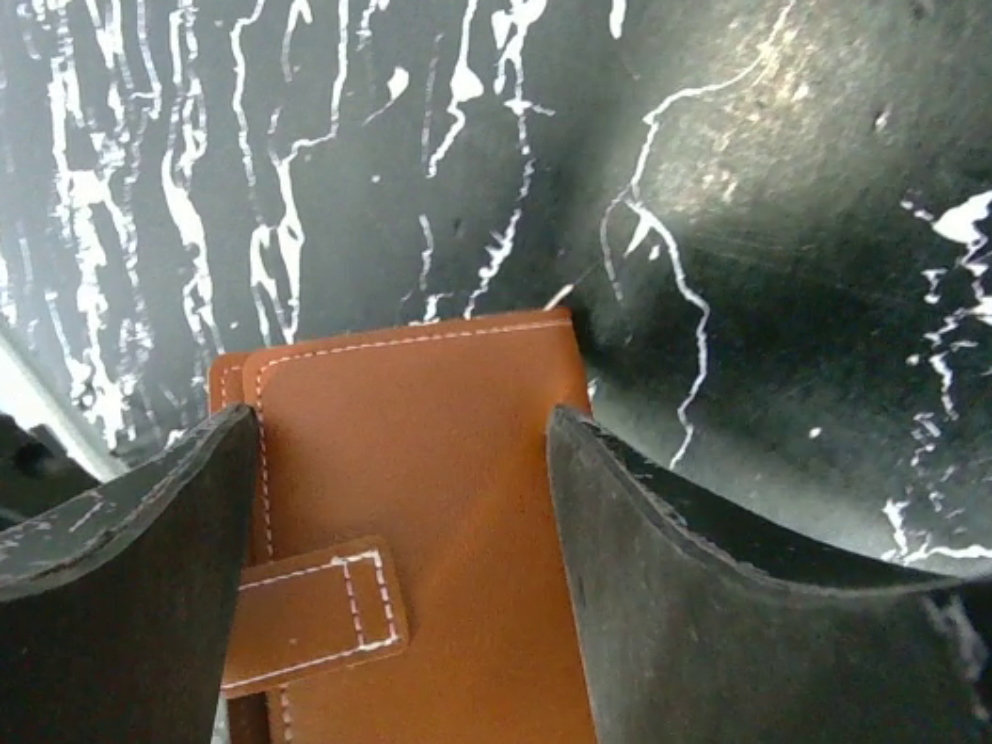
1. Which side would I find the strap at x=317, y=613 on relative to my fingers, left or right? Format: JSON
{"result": "left"}
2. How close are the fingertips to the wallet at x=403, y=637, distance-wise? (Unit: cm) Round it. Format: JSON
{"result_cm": 4}
